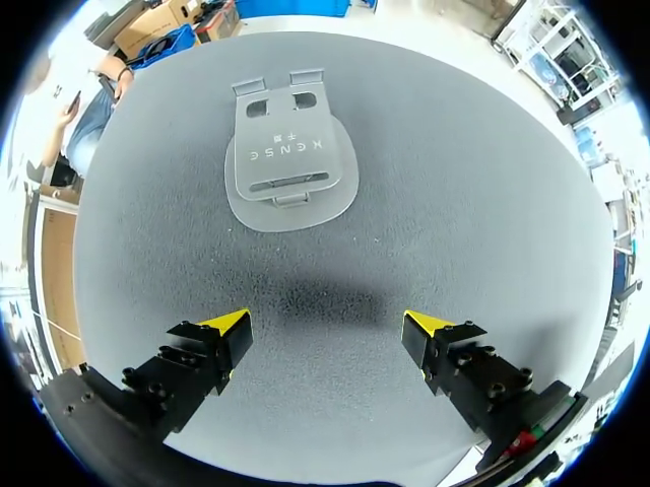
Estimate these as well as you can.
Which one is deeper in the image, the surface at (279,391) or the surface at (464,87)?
the surface at (464,87)

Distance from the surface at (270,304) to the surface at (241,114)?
11.9 centimeters

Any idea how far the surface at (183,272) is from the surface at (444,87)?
25.9 centimeters

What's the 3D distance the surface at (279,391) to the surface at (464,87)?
30.5 centimeters

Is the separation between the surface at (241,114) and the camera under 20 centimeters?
yes

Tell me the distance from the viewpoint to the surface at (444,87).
13.9 centimeters

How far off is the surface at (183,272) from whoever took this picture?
11.7 centimeters

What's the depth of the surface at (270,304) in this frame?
11.9 centimeters

